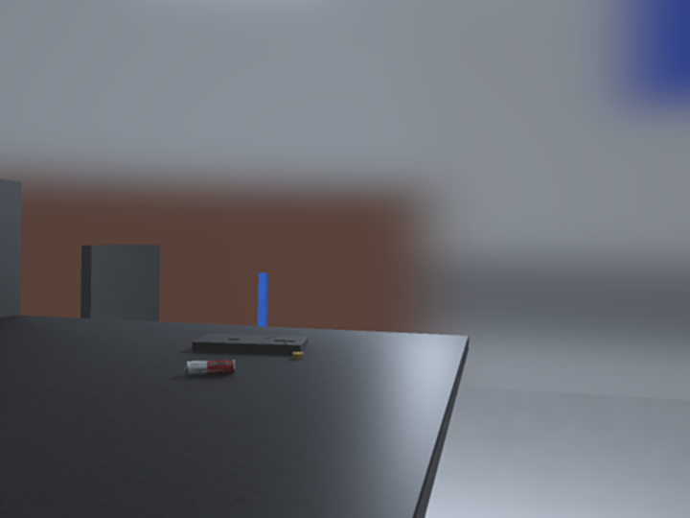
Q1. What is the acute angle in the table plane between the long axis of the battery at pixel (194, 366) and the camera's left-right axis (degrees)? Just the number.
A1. 18

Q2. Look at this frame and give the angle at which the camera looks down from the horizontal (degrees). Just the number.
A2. 1

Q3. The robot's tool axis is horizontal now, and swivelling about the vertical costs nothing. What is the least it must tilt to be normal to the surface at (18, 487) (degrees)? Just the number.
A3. 90

